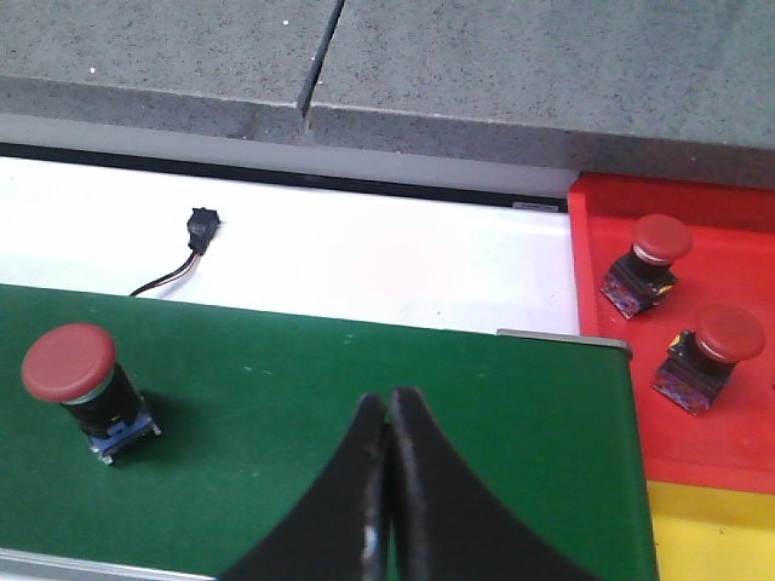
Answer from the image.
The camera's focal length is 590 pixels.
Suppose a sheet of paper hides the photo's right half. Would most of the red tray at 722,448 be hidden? yes
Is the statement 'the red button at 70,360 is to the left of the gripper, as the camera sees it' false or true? true
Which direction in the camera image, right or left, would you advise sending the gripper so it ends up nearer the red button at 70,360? left
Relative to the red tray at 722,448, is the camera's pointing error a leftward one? yes
